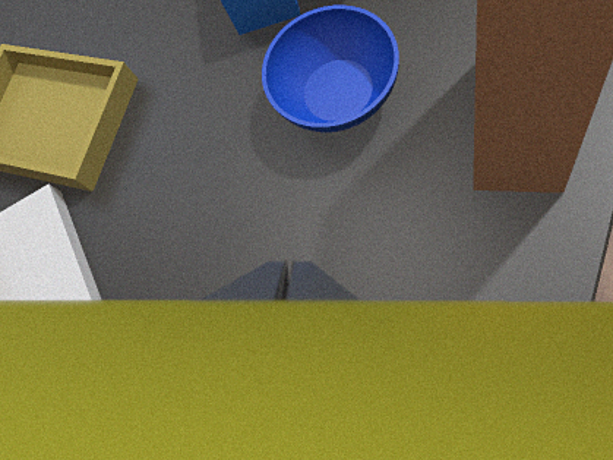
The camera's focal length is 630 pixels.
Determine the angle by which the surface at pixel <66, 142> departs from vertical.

90 deg

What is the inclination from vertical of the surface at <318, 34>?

30 deg

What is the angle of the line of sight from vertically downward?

24 deg

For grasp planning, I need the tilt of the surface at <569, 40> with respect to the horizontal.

90 deg

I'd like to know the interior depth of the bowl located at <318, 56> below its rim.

0.028 m

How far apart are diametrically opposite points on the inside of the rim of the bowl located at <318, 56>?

0.077 m

